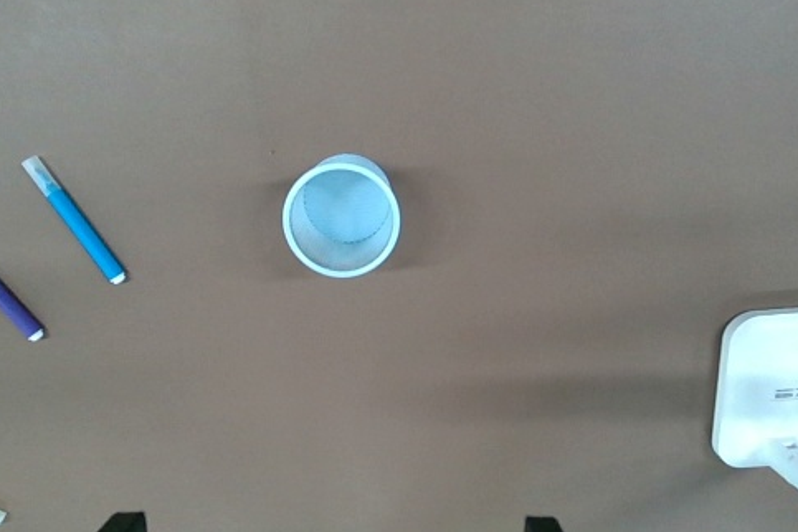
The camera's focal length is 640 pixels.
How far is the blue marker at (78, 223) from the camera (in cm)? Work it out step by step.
True span ≈ 13.4 cm
Edge pixels: (29, 158), (121, 281)
Span in the image = √((121 − 29)² + (281 − 158)²) = 154 px
Depth = focal length × true span ÷ span in the image = 640 × 13.4 ÷ 154 = 55.7 cm
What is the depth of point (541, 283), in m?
0.61
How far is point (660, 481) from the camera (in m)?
0.68
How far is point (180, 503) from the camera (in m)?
0.69
